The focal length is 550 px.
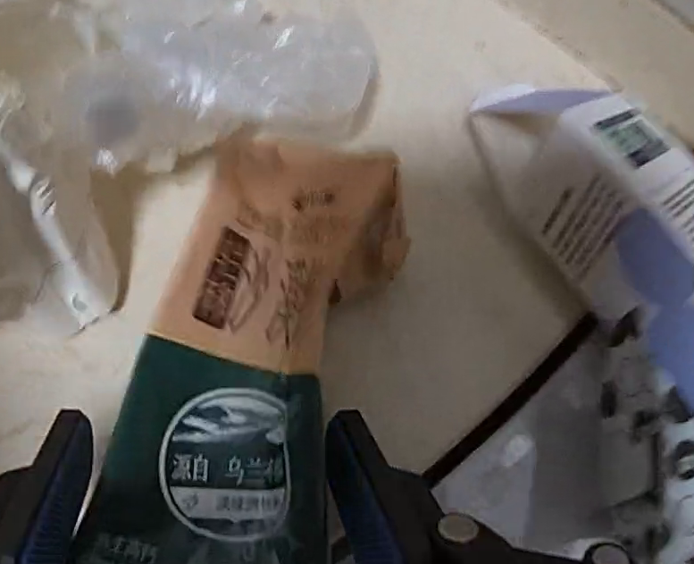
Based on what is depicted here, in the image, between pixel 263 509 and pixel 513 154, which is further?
pixel 513 154

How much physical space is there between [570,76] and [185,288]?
15.2cm

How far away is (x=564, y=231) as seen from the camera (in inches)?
5.07

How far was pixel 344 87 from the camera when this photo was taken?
0.15 m

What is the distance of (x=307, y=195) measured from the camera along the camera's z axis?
12.1 centimetres

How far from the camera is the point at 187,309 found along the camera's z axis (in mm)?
111

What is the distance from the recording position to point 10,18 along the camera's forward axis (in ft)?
0.27

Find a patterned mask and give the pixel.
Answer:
[661,469]

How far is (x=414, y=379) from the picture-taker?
14.1 cm

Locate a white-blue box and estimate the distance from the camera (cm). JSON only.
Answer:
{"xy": [670, 271], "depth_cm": 10.4}

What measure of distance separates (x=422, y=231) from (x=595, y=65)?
9.7 cm

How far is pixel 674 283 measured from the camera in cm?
10.3

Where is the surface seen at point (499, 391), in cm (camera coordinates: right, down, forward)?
(4.1, 2.8, 13.9)

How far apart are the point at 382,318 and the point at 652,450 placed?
0.257 feet

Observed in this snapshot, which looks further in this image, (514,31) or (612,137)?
(514,31)

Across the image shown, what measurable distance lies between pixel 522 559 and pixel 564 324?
3.07 inches

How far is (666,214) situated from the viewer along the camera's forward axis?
103 millimetres

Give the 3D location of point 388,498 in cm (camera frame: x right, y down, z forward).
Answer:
(0.9, 3.7, 9.1)
